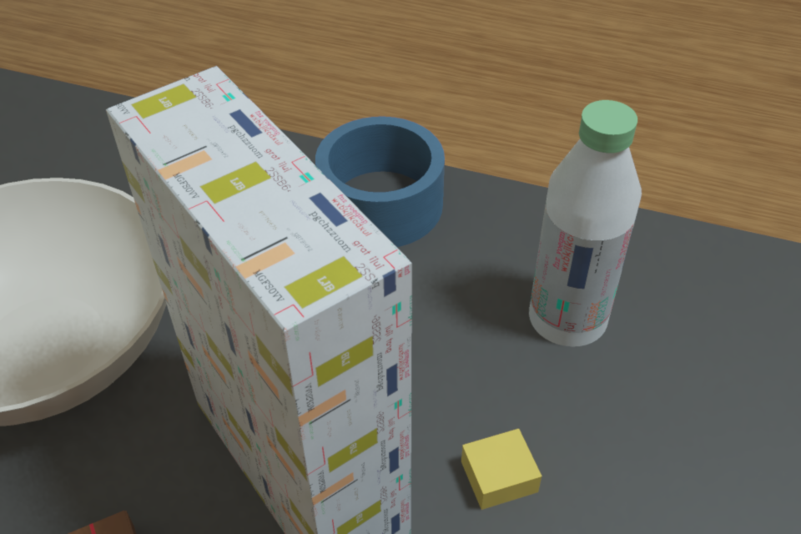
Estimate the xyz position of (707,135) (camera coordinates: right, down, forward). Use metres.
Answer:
(0.596, -0.255, 1.733)

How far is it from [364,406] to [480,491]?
16.3cm

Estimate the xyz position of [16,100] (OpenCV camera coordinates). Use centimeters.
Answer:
(-33.7, -14.6, 78.4)

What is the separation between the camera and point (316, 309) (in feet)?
1.040

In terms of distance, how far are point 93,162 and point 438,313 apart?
0.319 metres

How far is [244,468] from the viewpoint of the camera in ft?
1.733

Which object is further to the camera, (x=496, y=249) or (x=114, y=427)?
(x=496, y=249)

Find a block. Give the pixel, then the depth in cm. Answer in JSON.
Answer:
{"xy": [501, 469], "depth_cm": 51.6}

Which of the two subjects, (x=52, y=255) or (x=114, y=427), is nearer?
(x=114, y=427)

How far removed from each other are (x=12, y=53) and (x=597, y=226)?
1764 mm

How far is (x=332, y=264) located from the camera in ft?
1.087

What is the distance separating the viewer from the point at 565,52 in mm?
1923

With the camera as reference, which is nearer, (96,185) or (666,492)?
(666,492)

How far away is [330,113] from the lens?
1.788 metres

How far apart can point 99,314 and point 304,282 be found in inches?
13.31

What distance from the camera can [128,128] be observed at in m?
0.385

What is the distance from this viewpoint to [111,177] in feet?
2.348

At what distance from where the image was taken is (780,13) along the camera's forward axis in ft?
6.620
